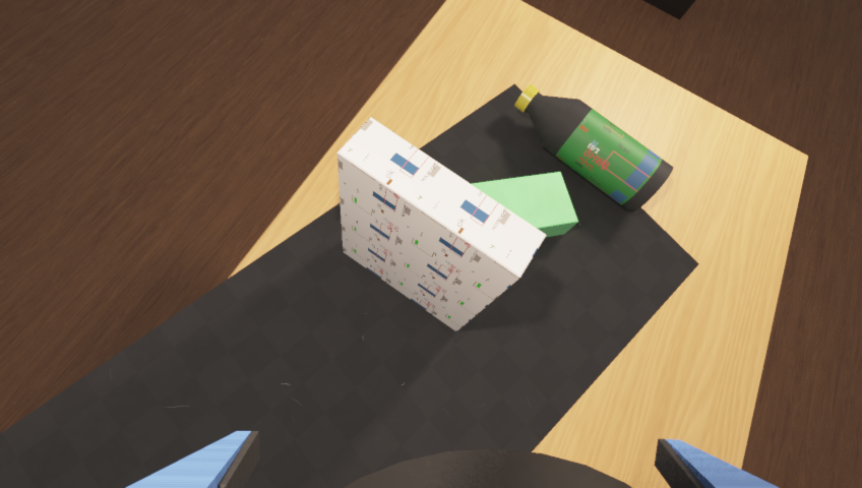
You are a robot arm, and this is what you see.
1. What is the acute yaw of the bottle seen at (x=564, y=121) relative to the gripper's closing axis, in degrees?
37
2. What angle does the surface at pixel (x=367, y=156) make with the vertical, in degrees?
90
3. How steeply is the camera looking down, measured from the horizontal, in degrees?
67
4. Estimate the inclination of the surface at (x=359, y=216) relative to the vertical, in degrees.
0
